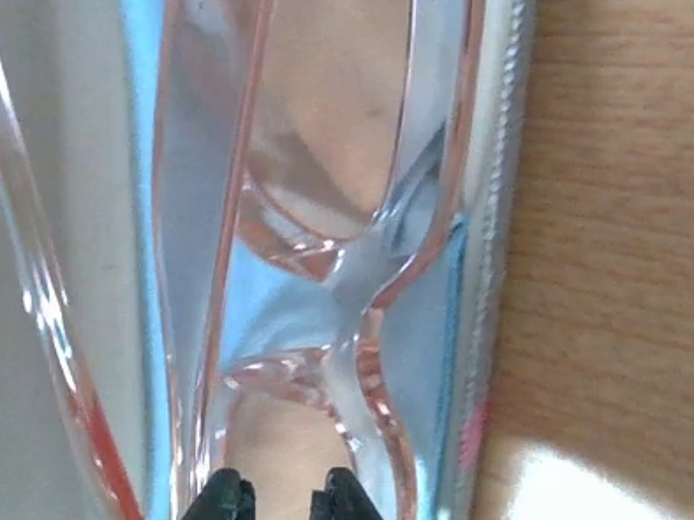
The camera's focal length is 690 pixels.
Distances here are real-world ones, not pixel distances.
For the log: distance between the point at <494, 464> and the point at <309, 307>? About 0.036 m
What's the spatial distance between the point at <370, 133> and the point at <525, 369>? About 0.040 m
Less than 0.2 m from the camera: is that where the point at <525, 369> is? Yes
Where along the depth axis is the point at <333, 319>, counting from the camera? About 0.104 m
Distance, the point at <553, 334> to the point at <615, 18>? About 0.041 m
